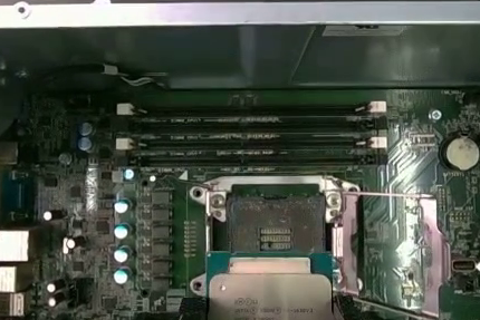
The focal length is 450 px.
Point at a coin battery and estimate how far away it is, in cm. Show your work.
Position in the image: (460, 152)
Endpoints: (461, 136), (461, 171)
Apparent span = 171 - 136 = 35 px
Physical span ~ 2.1 cm
Depth = focal length * physical span / apparent span = 450 * 2.1 / 35 = 27.0 cm
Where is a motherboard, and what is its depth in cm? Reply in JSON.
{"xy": [408, 149], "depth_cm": 27.1}
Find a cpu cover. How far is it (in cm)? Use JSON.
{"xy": [396, 250], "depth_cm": 26.7}
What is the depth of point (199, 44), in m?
0.185
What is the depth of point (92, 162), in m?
0.272
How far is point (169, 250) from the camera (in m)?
0.262
